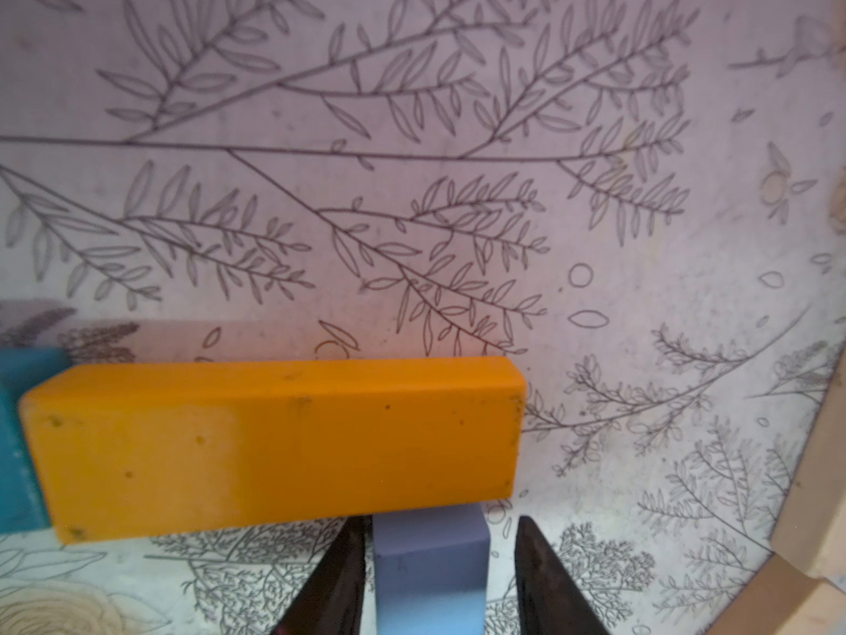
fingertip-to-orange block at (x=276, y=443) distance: 2.0 inches
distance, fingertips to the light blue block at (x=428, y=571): 0.7 inches
